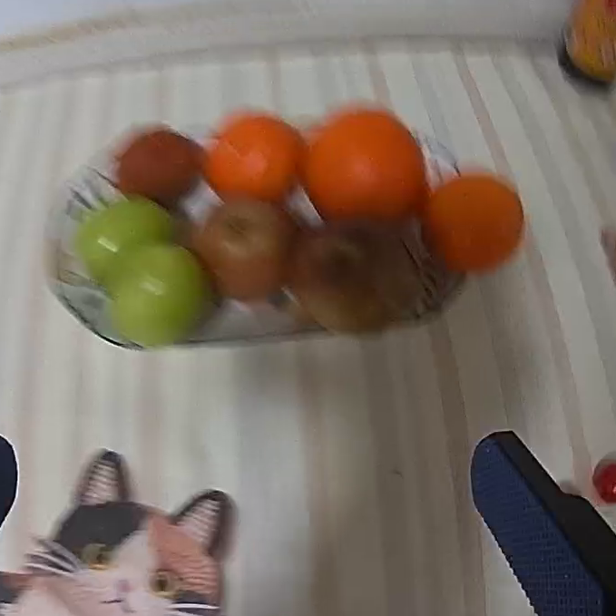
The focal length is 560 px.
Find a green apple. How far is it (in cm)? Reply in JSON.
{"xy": [158, 299], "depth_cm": 27.8}
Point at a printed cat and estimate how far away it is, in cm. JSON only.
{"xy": [128, 578], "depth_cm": 27.3}
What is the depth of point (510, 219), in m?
0.282
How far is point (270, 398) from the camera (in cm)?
31.8
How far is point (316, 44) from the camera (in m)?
0.448
